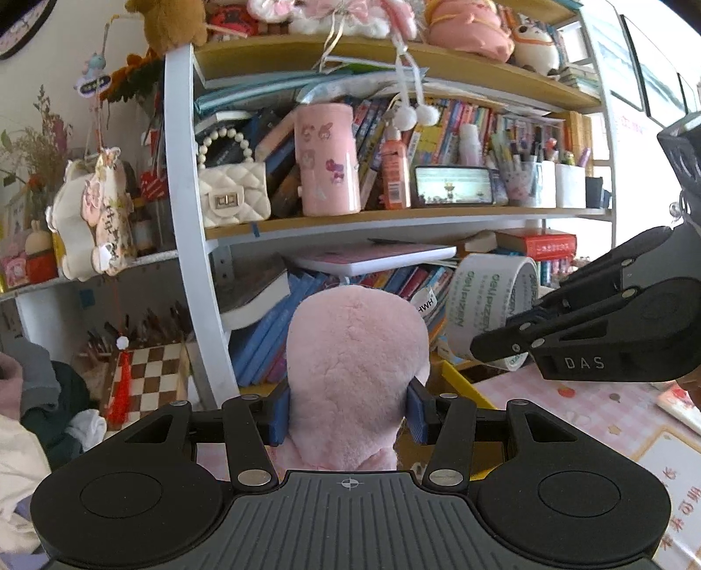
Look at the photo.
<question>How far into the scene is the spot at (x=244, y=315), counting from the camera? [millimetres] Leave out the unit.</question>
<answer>488</answer>
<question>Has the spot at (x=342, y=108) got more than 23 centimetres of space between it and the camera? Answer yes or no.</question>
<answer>yes</answer>
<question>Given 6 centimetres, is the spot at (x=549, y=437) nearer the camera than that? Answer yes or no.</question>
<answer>no</answer>
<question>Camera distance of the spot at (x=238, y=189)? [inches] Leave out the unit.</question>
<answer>16.3</answer>
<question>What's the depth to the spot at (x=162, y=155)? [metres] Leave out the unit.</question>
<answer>0.391</answer>
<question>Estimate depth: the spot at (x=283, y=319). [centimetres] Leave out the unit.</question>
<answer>55.7</answer>
